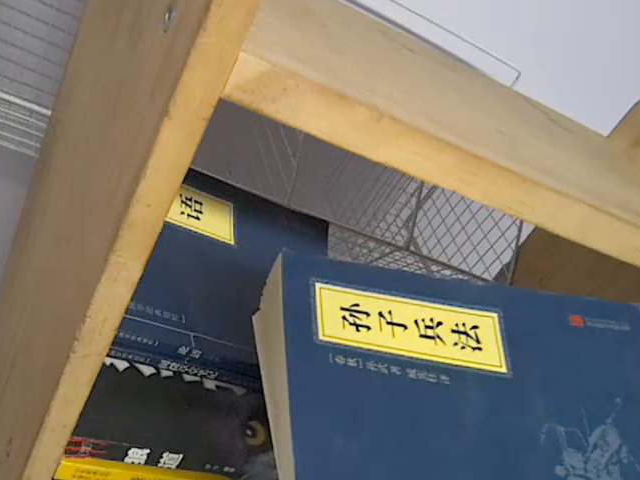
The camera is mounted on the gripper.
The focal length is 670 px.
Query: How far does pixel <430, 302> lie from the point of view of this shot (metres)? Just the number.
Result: 0.338
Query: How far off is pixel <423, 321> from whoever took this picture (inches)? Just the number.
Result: 12.9
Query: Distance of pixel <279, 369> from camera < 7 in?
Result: no
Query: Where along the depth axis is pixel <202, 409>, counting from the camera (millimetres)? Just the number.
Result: 350
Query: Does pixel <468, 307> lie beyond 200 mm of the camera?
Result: yes
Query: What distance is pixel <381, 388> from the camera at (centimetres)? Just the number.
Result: 29.7
